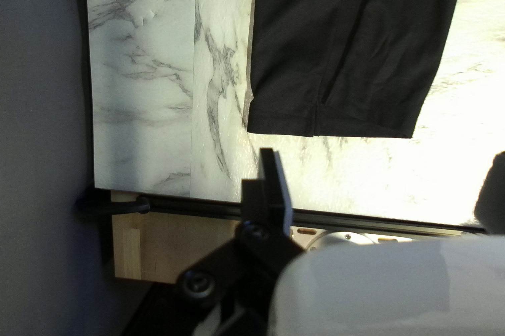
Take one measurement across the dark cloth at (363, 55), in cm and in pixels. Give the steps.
Physical size ≈ 24.2 cm
Opposite edges: (251, 54), (440, 57)
Size in pixels = √((440 - 251)² + (57 - 54)²) = 189 px
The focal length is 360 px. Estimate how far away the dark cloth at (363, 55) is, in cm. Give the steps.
Distance from the camera = focal length · physical size / size in pixels = 360 · 24.2 / 189 = 46.1 cm
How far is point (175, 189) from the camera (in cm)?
56.7
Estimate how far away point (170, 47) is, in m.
0.509
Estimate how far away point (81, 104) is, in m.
0.543
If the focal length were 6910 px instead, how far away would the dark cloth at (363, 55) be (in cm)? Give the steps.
Distance from the camera = focal length · physical size / size in pixels = 6910 · 24.2 / 189 = 884.8 cm
